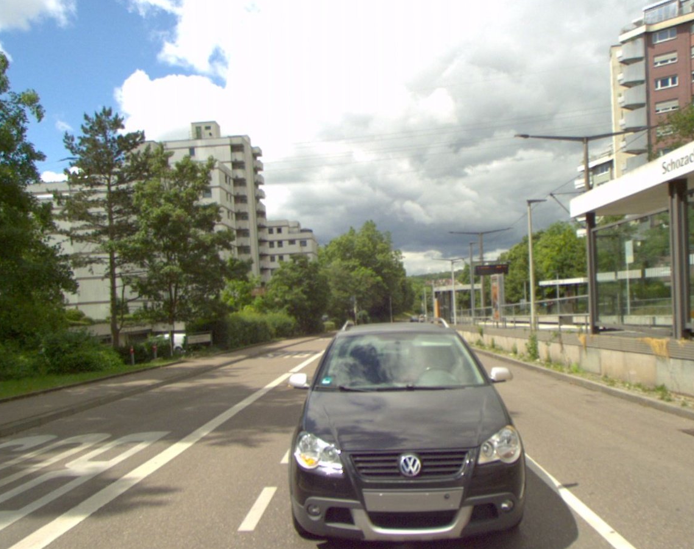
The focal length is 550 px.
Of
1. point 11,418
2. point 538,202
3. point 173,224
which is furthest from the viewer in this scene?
point 173,224

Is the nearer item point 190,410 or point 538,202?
point 190,410

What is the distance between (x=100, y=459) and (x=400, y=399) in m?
4.41

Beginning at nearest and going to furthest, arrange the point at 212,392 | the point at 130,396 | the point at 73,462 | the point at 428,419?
the point at 428,419 → the point at 73,462 → the point at 130,396 → the point at 212,392

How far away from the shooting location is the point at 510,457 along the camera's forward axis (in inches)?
135

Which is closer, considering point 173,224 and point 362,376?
point 362,376

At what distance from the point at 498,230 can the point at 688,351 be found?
4846cm

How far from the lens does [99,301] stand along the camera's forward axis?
207 feet

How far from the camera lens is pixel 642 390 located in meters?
9.66

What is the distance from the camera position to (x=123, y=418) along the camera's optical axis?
33.4ft

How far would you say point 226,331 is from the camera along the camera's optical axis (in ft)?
93.4

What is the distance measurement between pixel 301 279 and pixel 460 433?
1871 inches

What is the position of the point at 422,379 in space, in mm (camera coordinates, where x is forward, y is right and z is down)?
(5037, 705, 985)

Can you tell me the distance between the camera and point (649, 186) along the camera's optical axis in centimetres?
923

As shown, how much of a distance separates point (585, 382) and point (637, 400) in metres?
2.44

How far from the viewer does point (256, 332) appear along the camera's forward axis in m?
34.7

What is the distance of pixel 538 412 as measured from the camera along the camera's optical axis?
29.3 ft

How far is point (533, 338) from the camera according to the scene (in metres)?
16.3

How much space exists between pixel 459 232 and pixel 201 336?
114ft

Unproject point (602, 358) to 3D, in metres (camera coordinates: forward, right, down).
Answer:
(11.52, 5.46, 1.82)

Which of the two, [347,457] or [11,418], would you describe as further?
[11,418]

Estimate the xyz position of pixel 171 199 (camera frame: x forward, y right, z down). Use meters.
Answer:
(25.60, -7.80, -3.23)

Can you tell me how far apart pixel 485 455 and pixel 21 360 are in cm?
2024
